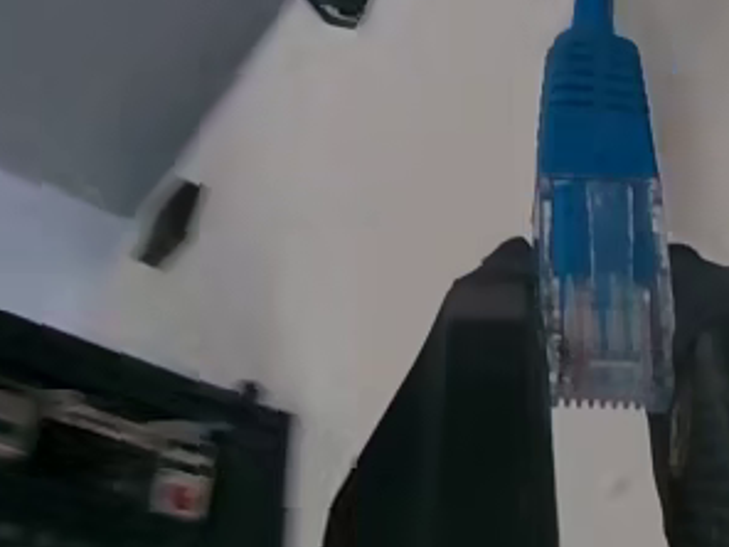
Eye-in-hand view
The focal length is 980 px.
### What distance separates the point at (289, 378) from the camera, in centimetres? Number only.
37.1

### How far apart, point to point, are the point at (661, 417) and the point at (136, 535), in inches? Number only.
9.3

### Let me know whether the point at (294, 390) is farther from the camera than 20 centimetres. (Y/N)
Y.

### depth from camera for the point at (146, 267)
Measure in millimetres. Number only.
662

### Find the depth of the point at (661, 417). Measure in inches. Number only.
3.4

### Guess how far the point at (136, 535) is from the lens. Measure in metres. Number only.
0.296

